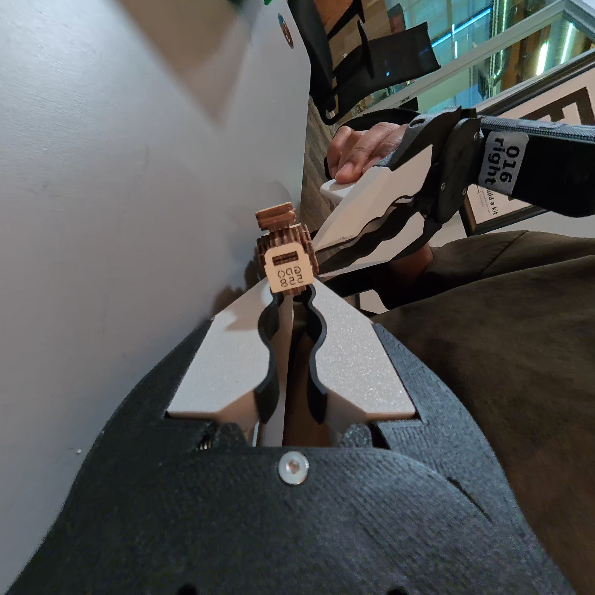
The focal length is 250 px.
Pixel (159, 292) sits 0.104 m from the camera.
The distance between the lens and pixel (521, 361) is 0.199 m.
Measured from the camera, the white table at (129, 193) is 0.101 m away.
The estimated distance from pixel (315, 111) to the white table at (129, 193) is 3.655 m.
The distance from the camera to pixel (573, 350) is 0.190 m.
